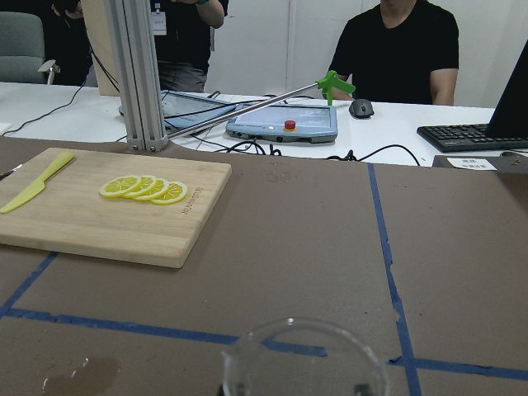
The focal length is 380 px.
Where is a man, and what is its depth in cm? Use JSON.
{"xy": [398, 49], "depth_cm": 150.9}
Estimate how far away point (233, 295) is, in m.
0.404
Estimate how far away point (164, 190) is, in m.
0.532
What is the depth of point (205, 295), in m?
0.404
